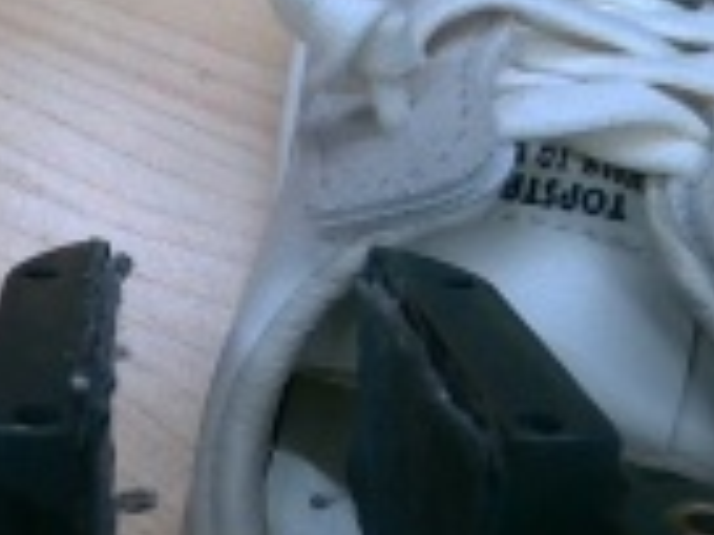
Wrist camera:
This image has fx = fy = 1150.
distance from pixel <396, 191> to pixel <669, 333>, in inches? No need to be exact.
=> 1 inch
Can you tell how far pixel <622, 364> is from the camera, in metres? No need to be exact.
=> 0.10 metres
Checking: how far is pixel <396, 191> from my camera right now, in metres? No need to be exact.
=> 0.10 metres
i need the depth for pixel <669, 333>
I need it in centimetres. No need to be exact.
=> 10 centimetres
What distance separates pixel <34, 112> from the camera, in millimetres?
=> 176 millimetres
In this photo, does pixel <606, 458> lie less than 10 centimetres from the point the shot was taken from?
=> yes
